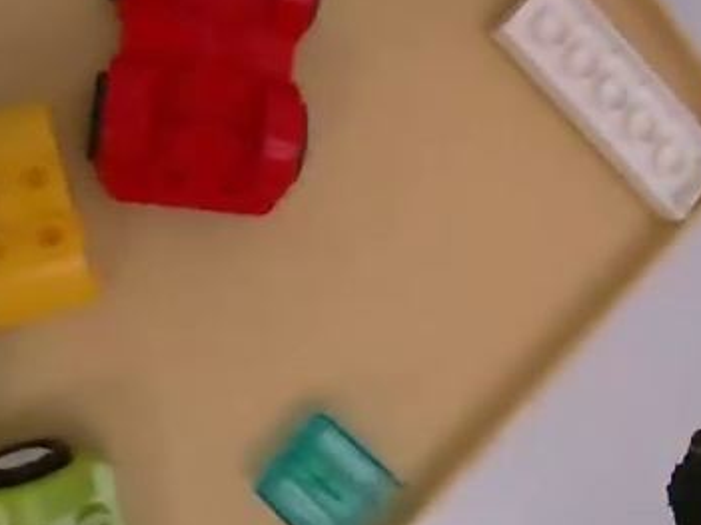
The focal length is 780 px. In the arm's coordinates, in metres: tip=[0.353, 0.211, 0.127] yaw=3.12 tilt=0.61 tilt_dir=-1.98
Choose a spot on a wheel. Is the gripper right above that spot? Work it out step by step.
Wheel: pixel (24, 462)
Where the gripper would land: (171, 348)
Offset right in the image ≈ -0.042 m
Offset up in the image ≈ -0.030 m
Image right, in the arm's axes = (cos(yaw), sin(yaw)) = (cos(3.12), sin(3.12)) = (-1.000, 0.022)
Image up, in the arm's axes = (-sin(yaw), cos(yaw)) = (-0.022, -1.000)
Move = offset right × image right + offset up × image up = -0.042 × (-1.000, 0.022) + (-0.030) × (-0.022, -1.000) = (0.043, 0.029) m
New position = tip + move = (0.353, 0.211) + (0.043, 0.029) = (0.396, 0.240) m
Length of the move = √(0.043² + 0.029²) = 0.052 m
Lined up (within 0.02 m)? 0.052 ≥ 0.02, so no
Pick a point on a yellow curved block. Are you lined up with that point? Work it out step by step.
Yellow curved block: pixel (16, 226)
Where the gripper would land: (171, 348)
Offset right in the image ≈ -0.045 m
Offset up in the image ≈ 0.036 m
Image right, in the arm's axes = (cos(yaw), sin(yaw)) = (cos(3.12), sin(3.12)) = (-1.000, 0.022)
Image up, in the arm's axes = (-sin(yaw), cos(yaw)) = (-0.022, -1.000)
Move = offset right × image right + offset up × image up = -0.045 × (-1.000, 0.022) + 0.036 × (-0.022, -1.000) = (0.044, -0.037) m
New position = tip + move = (0.353, 0.211) + (0.044, -0.037) = (0.397, 0.174) m
Length of the move = √(0.044² + (-0.037)²) = 0.057 m
Lined up (within 0.02 m)? 0.057 ≥ 0.02, so no
